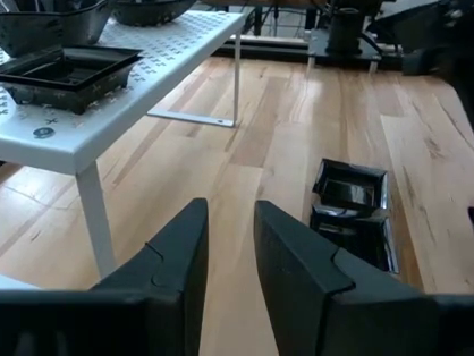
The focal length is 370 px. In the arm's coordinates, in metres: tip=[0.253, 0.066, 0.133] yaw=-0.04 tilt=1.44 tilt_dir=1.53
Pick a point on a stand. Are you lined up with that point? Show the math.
Stand: at (9, 95)
Going straight down, the gripper lands: below the picture
Error right in the picture ≈ -0.124 m
Error up in the picture ≈ 0.116 m
Picture right, in the arm's axes = (cos(yaw), sin(yaw)) = (cos(-0.04), sin(-0.04)) = (0.999, -0.040)
Picture up, in the arm's axes = (-sin(yaw), cos(yaw)) = (0.040, 0.999)
Move = error right × picture right + error up × picture up = -0.124 × (0.999, -0.040) + 0.116 × (0.040, 0.999) = (-0.119, 0.121) m
Goal = tip + move = (0.253, 0.066) + (-0.119, 0.121) = (0.134, 0.187) m
Length of the move = √((-0.119)² + 0.121²) = 0.170 m
Lined up (within 0.02 m)? 0.170 ≥ 0.02, so no
